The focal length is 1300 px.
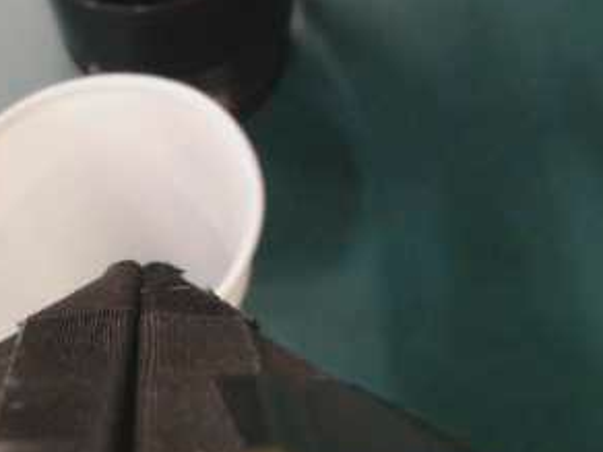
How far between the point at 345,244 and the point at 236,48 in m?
0.064

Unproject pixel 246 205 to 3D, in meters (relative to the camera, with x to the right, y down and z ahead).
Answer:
(-0.013, -0.005, 0.301)

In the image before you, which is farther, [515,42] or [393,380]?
[515,42]

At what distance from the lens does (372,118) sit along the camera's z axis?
394 mm

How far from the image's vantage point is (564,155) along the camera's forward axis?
15.05 inches

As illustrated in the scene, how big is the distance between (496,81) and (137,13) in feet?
0.381

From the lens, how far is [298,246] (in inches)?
14.71

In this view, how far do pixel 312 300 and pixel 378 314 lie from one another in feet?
0.062

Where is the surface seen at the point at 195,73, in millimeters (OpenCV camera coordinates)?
(-30, -44, 372)

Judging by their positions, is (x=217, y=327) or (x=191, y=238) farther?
(x=191, y=238)

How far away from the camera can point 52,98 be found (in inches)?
12.58

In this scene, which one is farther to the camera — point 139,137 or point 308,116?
point 308,116

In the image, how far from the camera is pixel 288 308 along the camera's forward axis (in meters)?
0.363

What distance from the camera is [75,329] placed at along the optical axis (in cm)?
9.6

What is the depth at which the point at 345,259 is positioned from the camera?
1.215ft

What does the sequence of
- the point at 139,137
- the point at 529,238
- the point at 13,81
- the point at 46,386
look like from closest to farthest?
1. the point at 46,386
2. the point at 139,137
3. the point at 529,238
4. the point at 13,81

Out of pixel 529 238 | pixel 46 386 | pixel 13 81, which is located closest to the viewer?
pixel 46 386

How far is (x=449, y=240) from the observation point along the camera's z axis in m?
0.371

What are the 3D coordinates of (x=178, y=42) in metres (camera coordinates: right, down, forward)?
(-0.034, -0.050, 0.358)

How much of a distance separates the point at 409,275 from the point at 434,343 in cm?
2.2

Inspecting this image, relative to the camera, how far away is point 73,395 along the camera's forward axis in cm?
8.2
